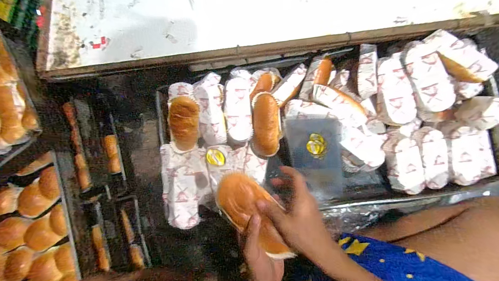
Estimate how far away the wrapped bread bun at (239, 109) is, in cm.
49.4
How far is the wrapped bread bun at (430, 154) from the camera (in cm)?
49.0
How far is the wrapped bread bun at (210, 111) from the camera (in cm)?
50.1
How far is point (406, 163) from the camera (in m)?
0.474
